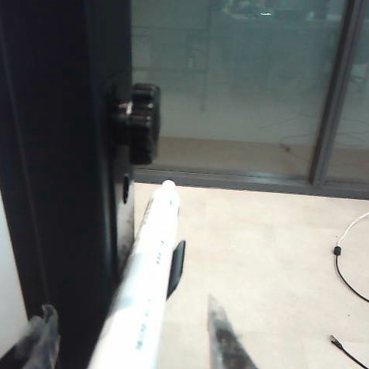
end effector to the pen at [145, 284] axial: 0.009 m
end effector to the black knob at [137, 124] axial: 0.021 m
